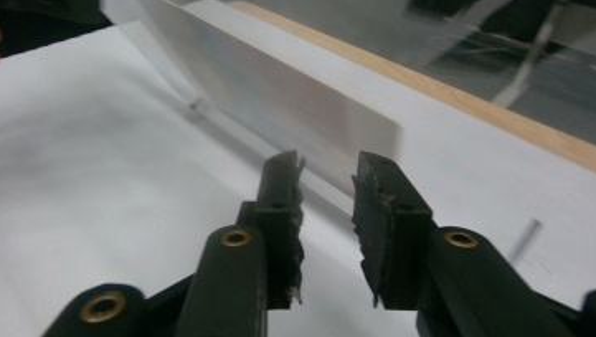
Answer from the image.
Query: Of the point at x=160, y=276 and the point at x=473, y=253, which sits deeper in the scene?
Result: The point at x=160, y=276.
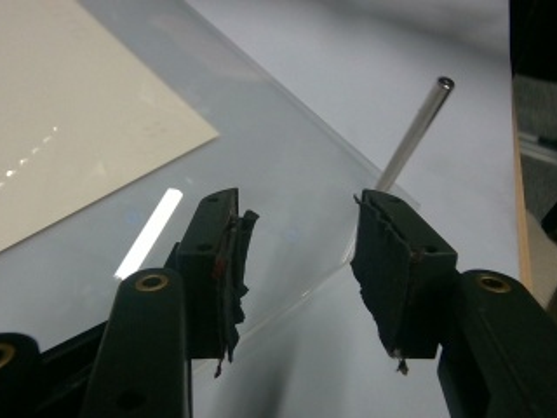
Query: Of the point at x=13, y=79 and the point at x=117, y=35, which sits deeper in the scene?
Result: The point at x=117, y=35.
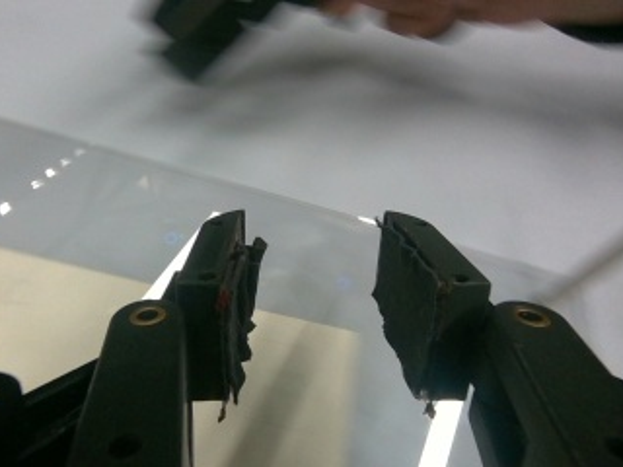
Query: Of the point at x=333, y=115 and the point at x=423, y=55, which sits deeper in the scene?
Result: The point at x=423, y=55.
